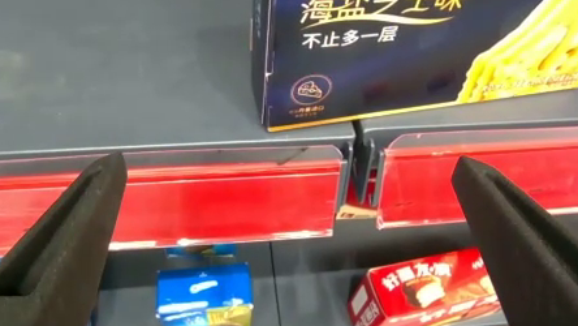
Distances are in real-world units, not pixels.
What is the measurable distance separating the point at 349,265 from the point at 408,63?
1.455 ft

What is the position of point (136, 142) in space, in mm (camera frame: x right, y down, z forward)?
(-66, -9, 180)

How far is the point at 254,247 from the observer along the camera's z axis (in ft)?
1.918

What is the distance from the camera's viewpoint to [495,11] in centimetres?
16.7

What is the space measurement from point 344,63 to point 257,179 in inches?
2.38

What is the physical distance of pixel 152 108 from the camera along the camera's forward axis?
191 mm

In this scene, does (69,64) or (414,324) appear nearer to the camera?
(69,64)

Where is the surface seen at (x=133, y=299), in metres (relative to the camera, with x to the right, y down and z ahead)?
(-0.199, 0.174, 0.522)

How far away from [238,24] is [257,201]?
10.1 cm

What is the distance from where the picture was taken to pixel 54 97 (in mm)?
190

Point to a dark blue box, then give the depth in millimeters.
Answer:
[435,25], 165 millimeters

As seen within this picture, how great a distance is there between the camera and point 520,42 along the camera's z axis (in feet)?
0.602

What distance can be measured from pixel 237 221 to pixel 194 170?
0.033 metres

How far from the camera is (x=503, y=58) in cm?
18.9

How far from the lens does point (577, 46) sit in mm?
194

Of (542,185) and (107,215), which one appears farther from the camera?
(542,185)

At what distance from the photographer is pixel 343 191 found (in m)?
0.199

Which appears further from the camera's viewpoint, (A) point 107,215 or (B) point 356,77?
(B) point 356,77
